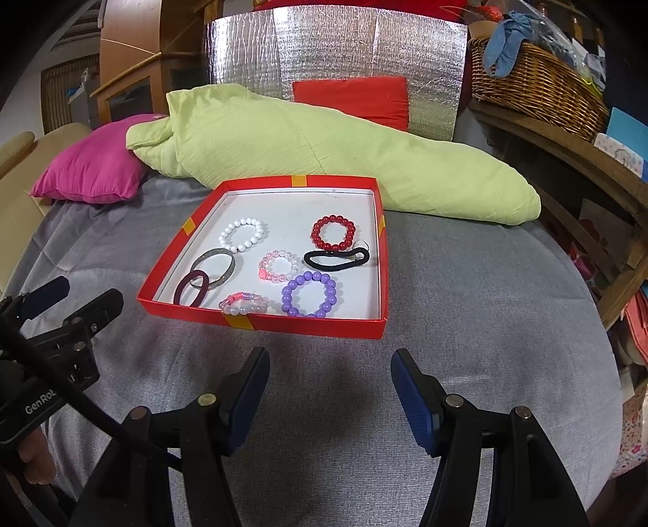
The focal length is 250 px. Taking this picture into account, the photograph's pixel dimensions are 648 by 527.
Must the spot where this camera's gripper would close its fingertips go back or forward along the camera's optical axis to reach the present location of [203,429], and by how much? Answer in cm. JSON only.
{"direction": "back", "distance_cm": 7.0}

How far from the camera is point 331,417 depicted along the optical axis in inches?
6.64

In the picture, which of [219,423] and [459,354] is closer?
[219,423]

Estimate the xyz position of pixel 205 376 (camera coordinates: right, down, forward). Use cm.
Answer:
(-10.6, 7.8, 18.6)

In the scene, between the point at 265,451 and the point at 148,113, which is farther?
the point at 148,113

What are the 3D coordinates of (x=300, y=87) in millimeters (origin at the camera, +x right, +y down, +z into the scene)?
(-103, -722, 691)

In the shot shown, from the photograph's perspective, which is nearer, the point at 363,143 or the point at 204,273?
the point at 204,273

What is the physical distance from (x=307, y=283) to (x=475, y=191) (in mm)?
317

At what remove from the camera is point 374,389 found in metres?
0.184

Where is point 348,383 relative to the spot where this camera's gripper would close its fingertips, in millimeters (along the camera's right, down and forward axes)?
(15, 41, 59)

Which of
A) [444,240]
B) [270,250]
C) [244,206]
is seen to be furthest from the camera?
[244,206]

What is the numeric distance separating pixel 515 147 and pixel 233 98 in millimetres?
1008

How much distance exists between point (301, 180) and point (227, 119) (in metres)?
0.180

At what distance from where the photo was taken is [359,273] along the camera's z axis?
0.858 ft

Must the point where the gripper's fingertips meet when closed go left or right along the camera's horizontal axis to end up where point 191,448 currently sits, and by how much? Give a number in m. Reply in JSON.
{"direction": "left", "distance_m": 0.040}

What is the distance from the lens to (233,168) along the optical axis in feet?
1.217

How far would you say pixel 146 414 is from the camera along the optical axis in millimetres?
61

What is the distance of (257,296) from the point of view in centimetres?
24.3

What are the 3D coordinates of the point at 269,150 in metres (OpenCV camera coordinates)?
(-0.095, -0.220, 0.354)

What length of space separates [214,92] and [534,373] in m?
0.734

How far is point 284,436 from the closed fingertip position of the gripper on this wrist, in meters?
0.085

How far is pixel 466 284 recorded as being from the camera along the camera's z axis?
0.270 meters

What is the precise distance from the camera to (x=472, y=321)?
0.231 metres

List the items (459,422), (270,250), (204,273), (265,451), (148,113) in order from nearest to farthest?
(459,422) → (265,451) → (204,273) → (270,250) → (148,113)

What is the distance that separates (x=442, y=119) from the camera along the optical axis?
0.704m

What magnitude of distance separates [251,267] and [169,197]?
364 millimetres

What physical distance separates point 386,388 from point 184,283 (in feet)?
0.796
